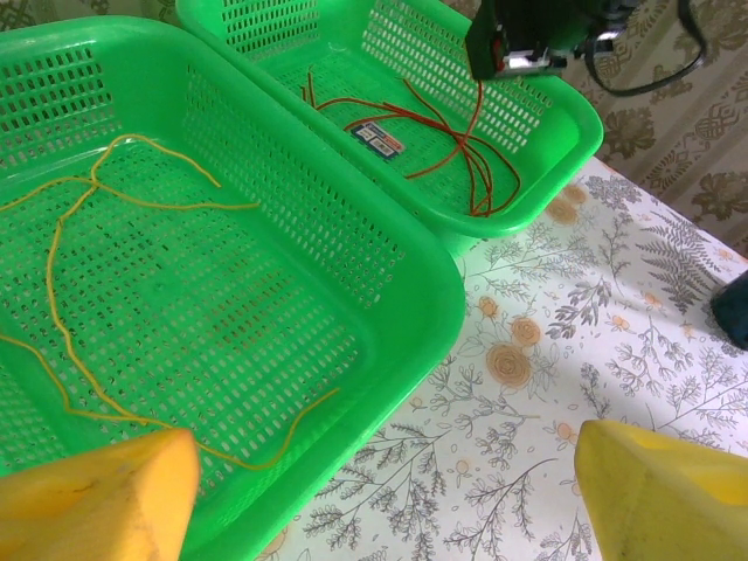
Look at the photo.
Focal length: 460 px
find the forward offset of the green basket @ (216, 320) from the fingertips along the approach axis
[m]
0.221 meters
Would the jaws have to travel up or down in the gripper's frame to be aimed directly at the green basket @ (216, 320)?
down
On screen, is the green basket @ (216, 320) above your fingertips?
yes
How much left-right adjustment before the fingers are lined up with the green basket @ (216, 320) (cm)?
left 12.2 centimeters
